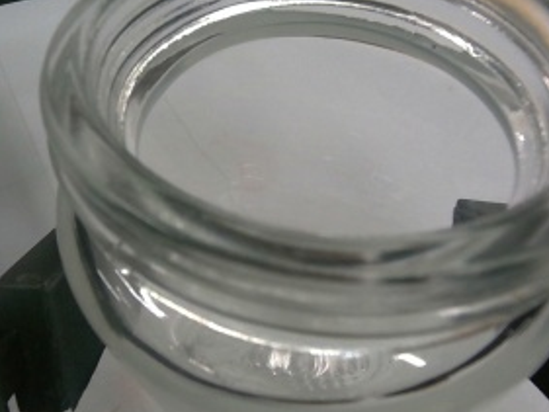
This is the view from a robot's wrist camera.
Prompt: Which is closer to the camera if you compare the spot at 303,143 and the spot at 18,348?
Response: The spot at 18,348

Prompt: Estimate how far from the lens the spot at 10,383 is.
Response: About 6 centimeters

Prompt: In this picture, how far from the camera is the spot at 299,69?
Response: About 33 centimeters

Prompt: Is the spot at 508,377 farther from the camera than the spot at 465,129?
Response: No

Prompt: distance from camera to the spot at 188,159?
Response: About 26 centimeters

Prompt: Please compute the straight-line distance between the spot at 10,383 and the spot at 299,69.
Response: About 30 centimeters

